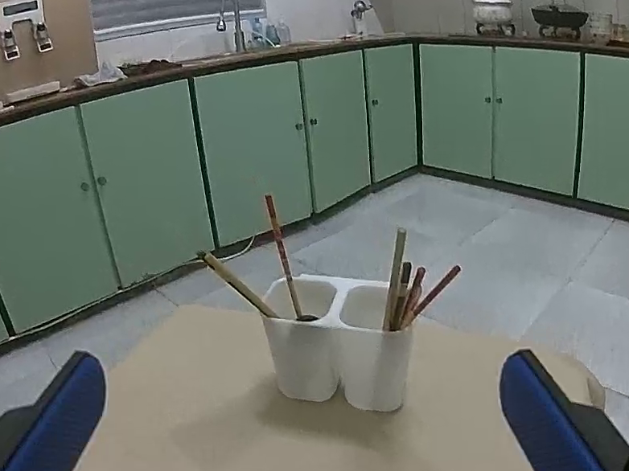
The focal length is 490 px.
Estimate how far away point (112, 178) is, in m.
1.595
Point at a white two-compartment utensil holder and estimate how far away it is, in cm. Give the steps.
Pixel: (343, 347)
Edge pixels: (266, 335), (411, 349)
Apparent size = sqrt((411 - 266)^2 + (349 - 335)^2) = 146 px
Real size ≈ 14.4 cm
Depth = focal length * real size / apparent size = 490 * 14.4 / 146 = 48.3 cm
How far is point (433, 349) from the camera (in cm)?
58.1
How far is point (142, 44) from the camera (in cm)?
207.1
